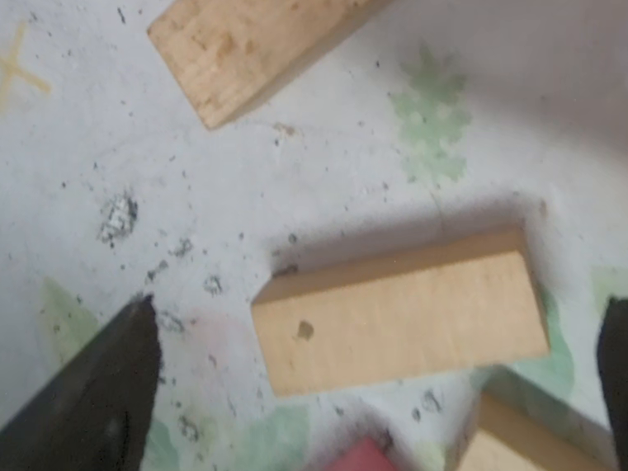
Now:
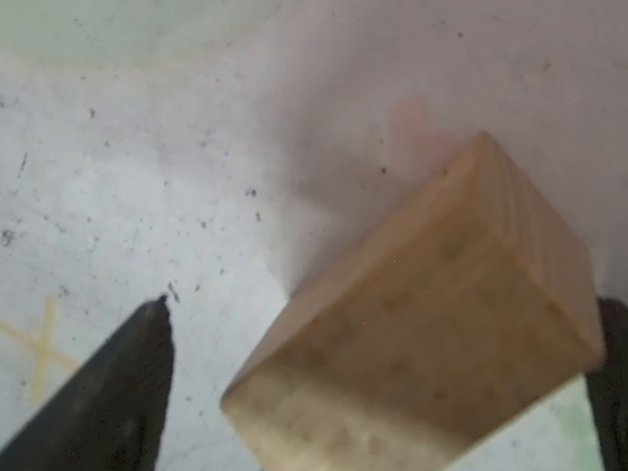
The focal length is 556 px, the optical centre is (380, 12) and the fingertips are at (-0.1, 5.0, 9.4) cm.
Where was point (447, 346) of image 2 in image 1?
out of view
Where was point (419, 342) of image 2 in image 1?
out of view
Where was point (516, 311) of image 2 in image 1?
out of view
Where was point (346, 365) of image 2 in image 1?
out of view
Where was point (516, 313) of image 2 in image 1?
out of view
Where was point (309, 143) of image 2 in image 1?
out of view
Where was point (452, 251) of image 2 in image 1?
out of view
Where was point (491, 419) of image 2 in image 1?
[327, 22]
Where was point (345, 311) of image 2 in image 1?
out of view
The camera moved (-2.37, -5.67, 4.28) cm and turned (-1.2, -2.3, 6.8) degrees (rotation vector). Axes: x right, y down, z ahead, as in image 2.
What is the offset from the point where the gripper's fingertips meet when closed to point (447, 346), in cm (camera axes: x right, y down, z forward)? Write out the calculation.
Same point in image 1: out of view, so can't triangulate
Depth: about 9.0 cm
Right of the camera: about 1.1 cm
Down from the camera: about 5.1 cm
From the fingertips = (right, down, depth) - fingertips = (1.1, 5.1, 9.0) - (-0.1, 5.0, 9.4) = (1.2, 0.1, -0.4) cm
Between the fingers? yes
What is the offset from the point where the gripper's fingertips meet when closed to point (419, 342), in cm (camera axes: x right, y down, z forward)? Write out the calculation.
Same point in image 1: out of view, so can't triangulate
Depth: about 9.2 cm
Right of the camera: about 0.7 cm
Down from the camera: about 5.1 cm
From the fingertips = (right, down, depth) - fingertips = (0.7, 5.1, 9.2) - (-0.1, 5.0, 9.4) = (0.8, 0.1, -0.2) cm
Between the fingers? yes
